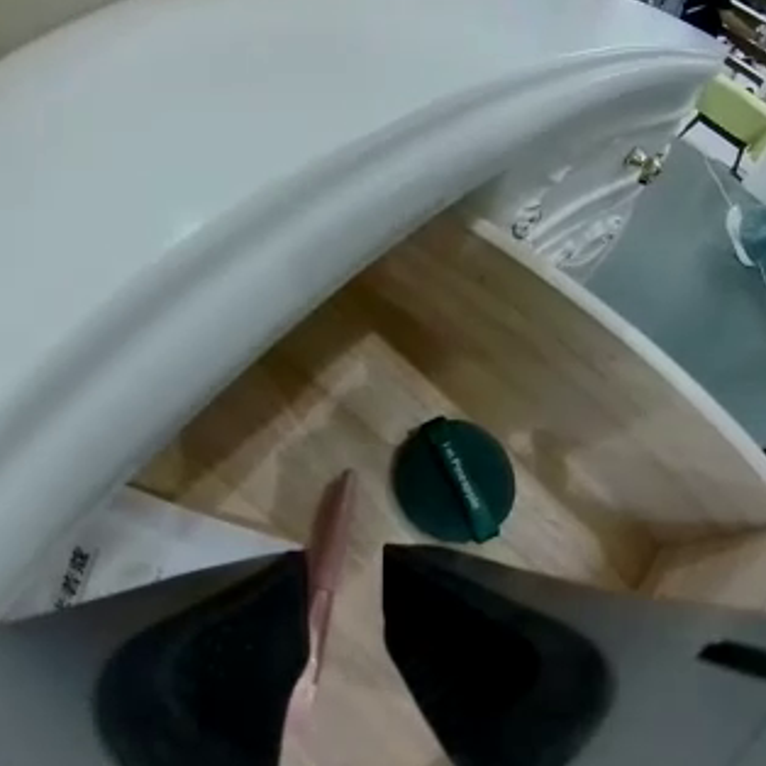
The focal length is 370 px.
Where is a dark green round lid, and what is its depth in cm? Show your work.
Position in the image: (452, 476)
Edges: (390, 465), (513, 496)
Size in the image = √((513 − 390)² + (496 − 465)²) = 127 px
Physical size ≈ 5.6 cm
Depth = focal length × physical size / size in the image = 370 × 5.6 / 127 = 16.3 cm
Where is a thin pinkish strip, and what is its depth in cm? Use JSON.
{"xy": [323, 581], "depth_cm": 14.2}
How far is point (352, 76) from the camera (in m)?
0.065
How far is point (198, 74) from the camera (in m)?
0.070
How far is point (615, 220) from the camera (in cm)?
31.0
